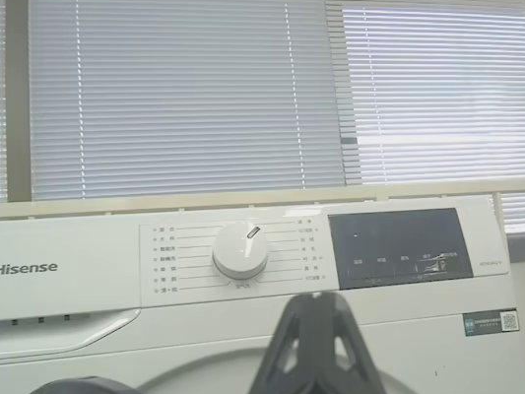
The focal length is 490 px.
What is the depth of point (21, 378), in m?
0.40
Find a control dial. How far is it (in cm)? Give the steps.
Position in the image: (240, 252)
Endpoints: (240, 221), (240, 280)
Size in the image = 280 - 221 = 59 px
Physical size ≈ 5.7 cm
Distance = focal length × physical size / size in the image = 490 × 5.7 / 59 = 47.3 cm
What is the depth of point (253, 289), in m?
0.47
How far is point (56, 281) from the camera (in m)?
0.43
